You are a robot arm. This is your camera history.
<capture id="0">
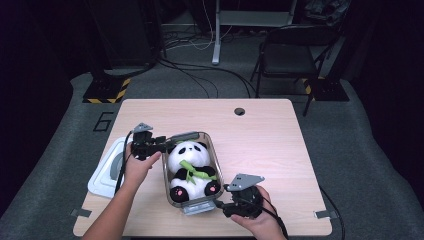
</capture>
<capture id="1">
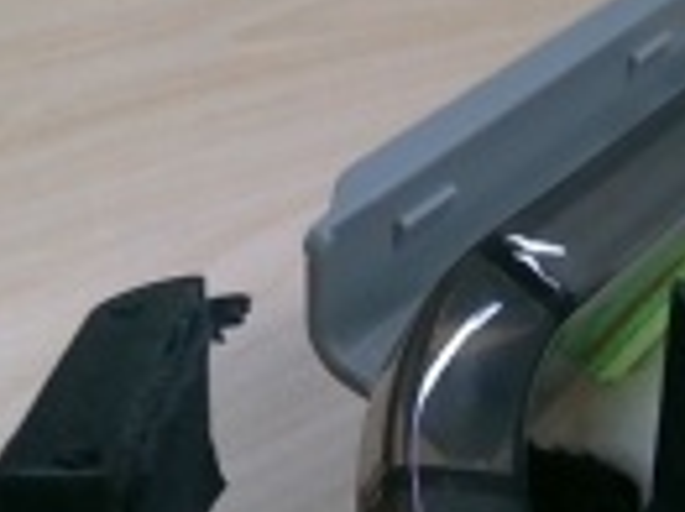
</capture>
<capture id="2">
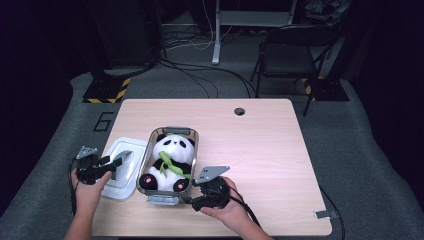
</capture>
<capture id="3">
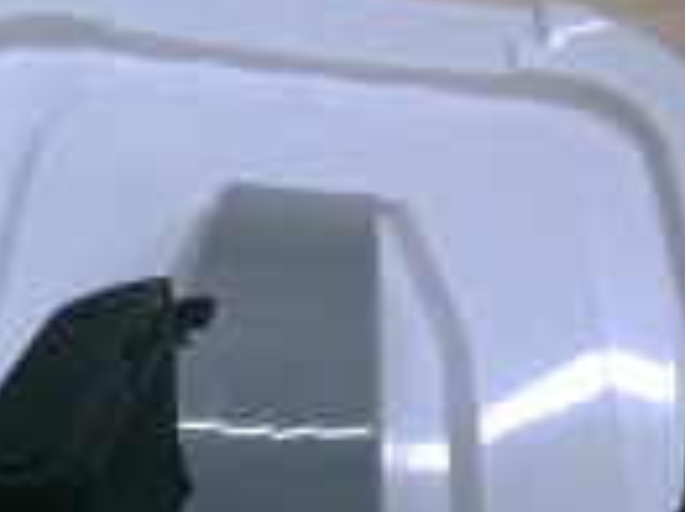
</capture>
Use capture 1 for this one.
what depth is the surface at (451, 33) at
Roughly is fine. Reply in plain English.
That's 0.33 metres.
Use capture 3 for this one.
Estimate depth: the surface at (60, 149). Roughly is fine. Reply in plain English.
Roughly 0.21 metres from the viewpoint.
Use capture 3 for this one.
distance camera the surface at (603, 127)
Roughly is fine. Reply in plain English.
The camera is 0.23 metres from the surface at (603, 127).
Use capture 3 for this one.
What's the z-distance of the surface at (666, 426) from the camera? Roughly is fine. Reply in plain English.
The depth is 0.19 metres.
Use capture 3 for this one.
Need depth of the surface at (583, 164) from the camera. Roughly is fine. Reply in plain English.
The surface at (583, 164) sits about 0.23 metres away.
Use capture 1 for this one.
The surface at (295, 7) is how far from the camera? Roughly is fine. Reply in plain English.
It's roughly 0.32 metres from the lens.
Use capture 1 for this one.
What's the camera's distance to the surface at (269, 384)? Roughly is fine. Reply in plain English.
About 0.24 metres.
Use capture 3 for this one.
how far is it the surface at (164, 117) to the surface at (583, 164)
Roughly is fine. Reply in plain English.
Somewhere around 0.08 metres.
